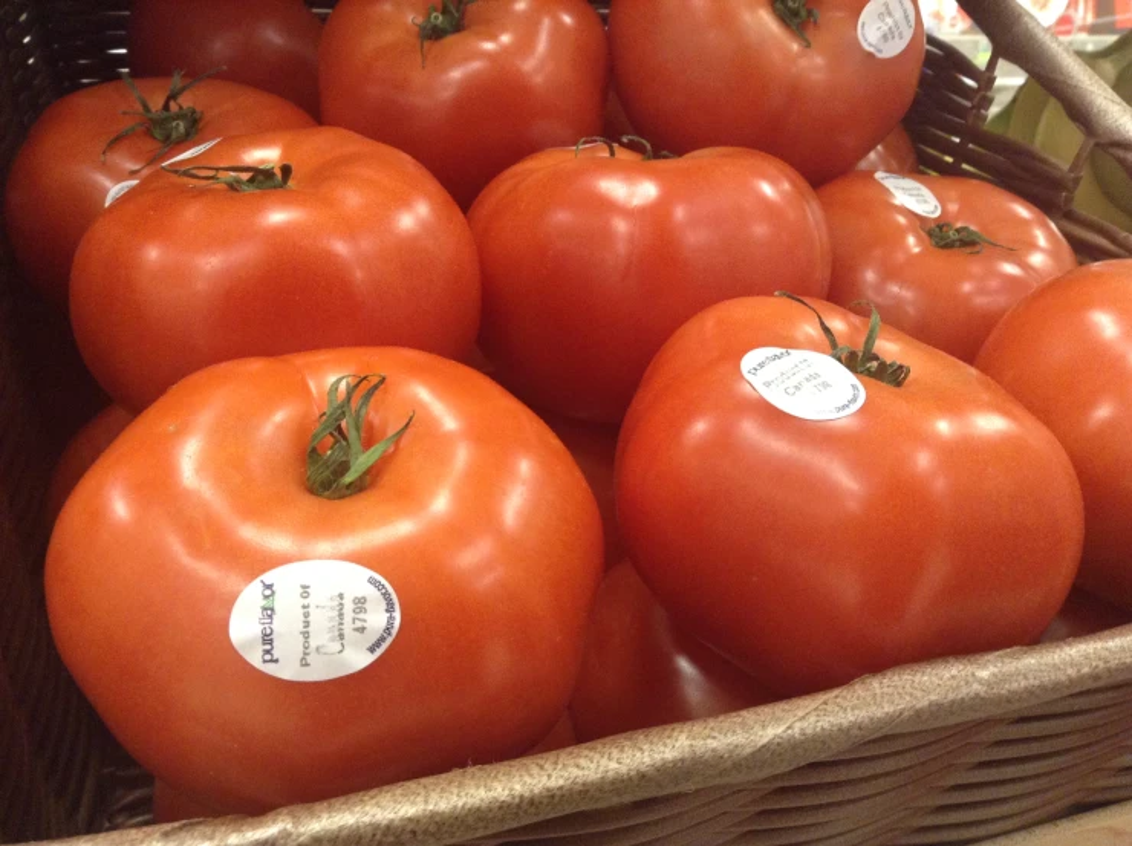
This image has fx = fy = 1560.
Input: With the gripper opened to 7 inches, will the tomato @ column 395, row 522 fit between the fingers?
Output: Yes.
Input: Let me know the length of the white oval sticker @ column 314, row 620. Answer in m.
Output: Looks like 0.025 meters.
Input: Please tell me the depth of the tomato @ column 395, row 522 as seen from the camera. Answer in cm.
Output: Roughly 23.9 centimeters.
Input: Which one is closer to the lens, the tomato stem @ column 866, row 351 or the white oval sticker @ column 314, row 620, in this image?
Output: Should be the white oval sticker.
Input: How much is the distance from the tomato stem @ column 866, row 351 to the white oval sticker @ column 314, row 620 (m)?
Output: 0.109 meters
